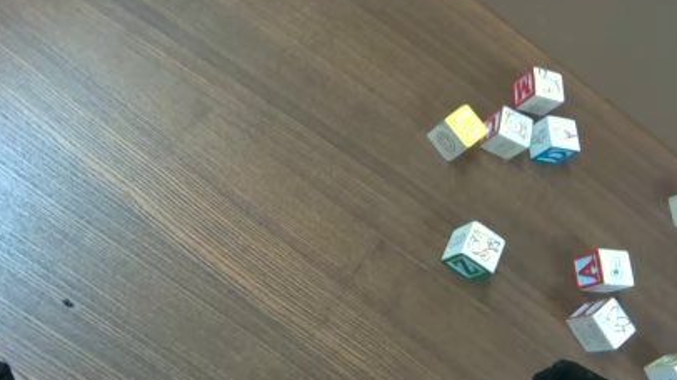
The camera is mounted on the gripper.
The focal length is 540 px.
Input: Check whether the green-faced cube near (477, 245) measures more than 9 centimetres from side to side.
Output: nope
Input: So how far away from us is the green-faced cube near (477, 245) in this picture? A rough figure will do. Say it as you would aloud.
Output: forty centimetres
